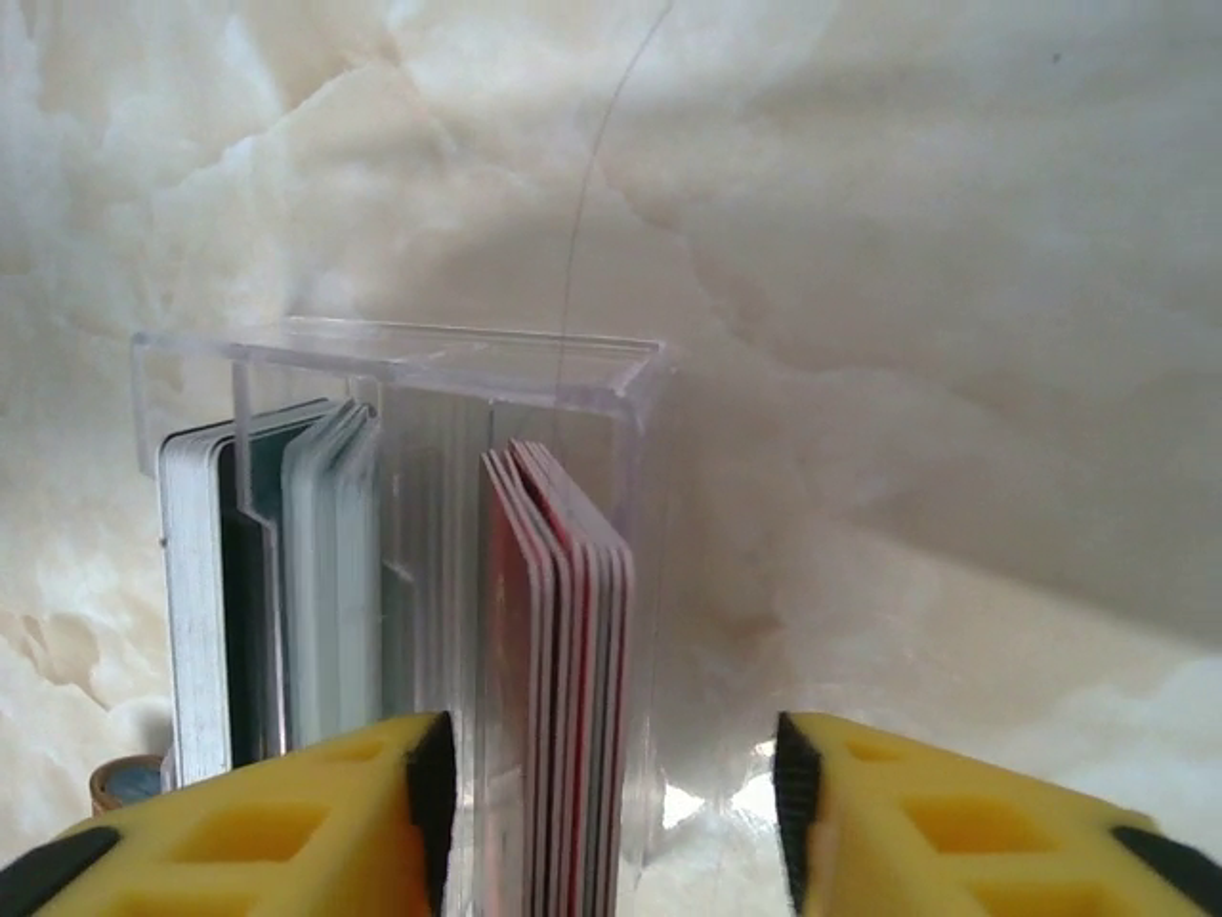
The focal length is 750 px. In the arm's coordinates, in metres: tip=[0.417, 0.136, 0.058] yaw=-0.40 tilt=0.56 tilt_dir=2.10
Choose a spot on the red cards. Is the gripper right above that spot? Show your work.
Red cards: at (554, 669)
Where the gripper would land: (730, 636)
Gap right in the picture: about -0.011 m
Gap up in the picture: about 0.007 m, ignoring height (the point only appears below the landing spot because of the viewpoint)
Picture right, in the arm's axes = (cos(yaw), sin(yaw)) = (cos(-0.40), sin(-0.40)) = (0.921, -0.389)
Picture up, in the arm's axes = (-sin(yaw), cos(yaw)) = (0.389, 0.921)
Move = gap right * picture right + gap up * picture up = -0.011 * (0.921, -0.389) + 0.007 * (0.389, 0.921) = (-0.007, 0.011) m
Goal = tip + move = (0.417, 0.136) + (-0.007, 0.011) = (0.410, 0.147) m
Length of the move = sqrt((-0.007)^2 + 0.011^2) = 0.013 m
Lined up (within 0.02 m)? 0.013 < 0.02, so yes
